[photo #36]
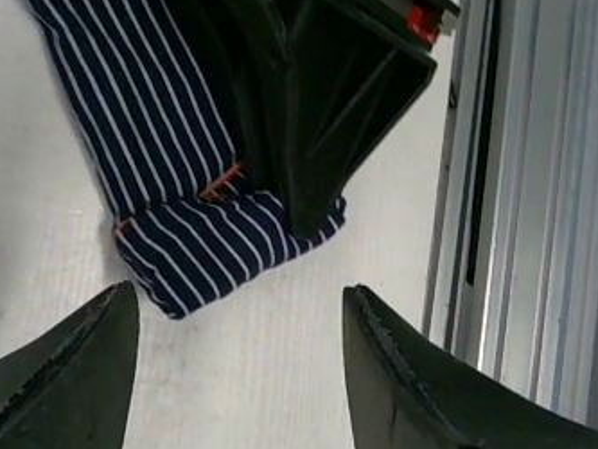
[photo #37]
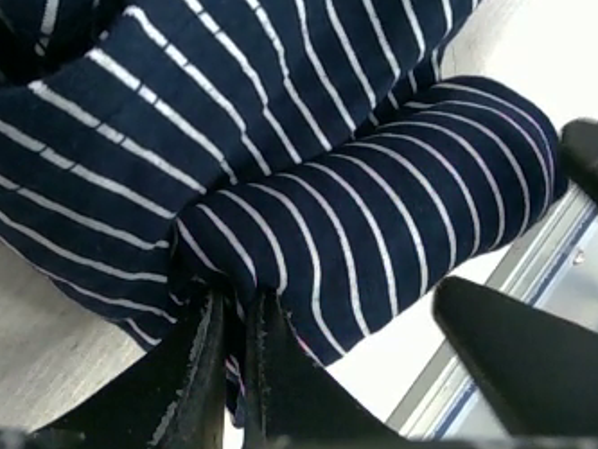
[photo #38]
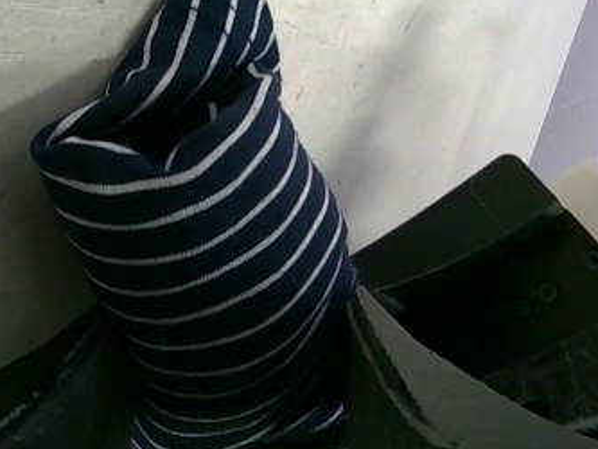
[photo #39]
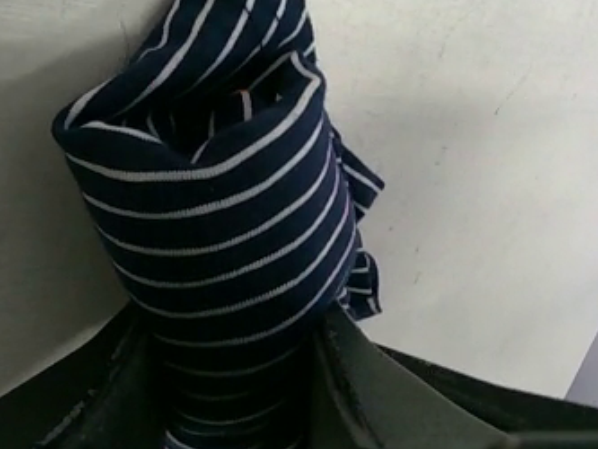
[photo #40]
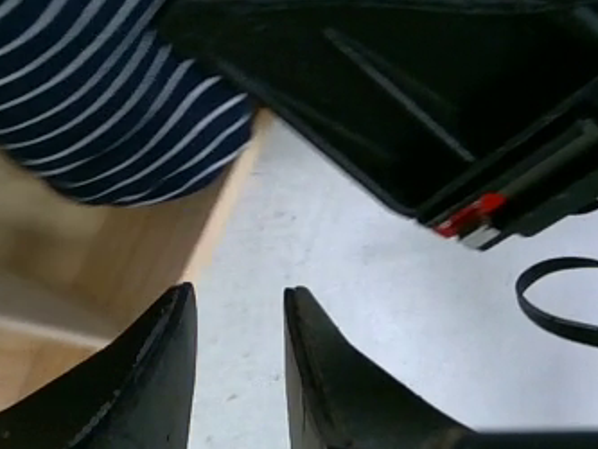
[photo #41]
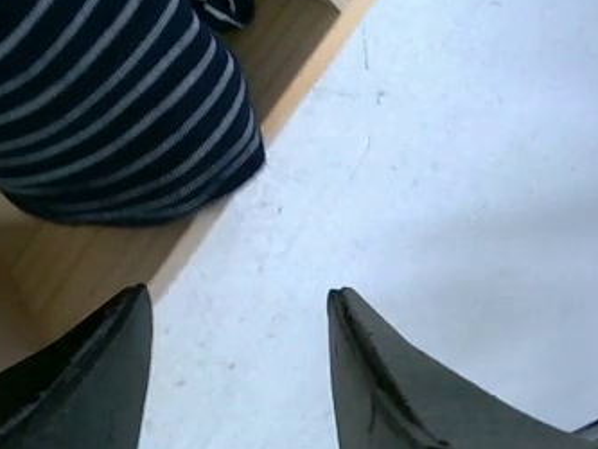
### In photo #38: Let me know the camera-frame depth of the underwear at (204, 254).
112 millimetres.

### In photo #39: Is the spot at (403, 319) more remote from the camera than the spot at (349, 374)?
Yes.

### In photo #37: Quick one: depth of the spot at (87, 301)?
126 millimetres.

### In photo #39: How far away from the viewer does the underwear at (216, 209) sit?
108 millimetres.

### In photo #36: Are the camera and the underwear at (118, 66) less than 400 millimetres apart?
Yes.

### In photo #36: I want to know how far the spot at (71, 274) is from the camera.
257 millimetres.

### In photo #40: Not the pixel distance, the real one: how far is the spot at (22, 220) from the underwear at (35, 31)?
81 millimetres.

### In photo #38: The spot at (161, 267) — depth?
112 millimetres.

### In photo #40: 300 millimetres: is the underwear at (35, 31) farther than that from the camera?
No.

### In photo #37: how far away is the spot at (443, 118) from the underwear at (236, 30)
60 millimetres.

